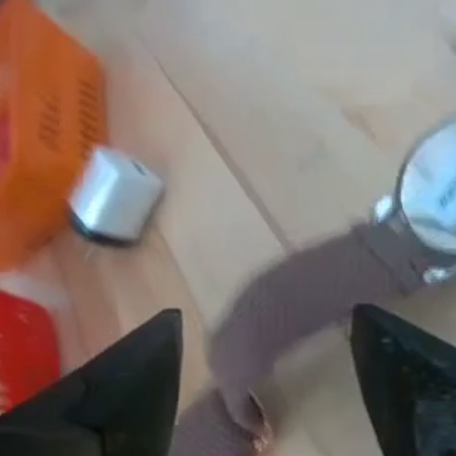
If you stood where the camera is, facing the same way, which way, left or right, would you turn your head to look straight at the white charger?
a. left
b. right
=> a.
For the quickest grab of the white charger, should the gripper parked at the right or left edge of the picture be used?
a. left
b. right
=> a.
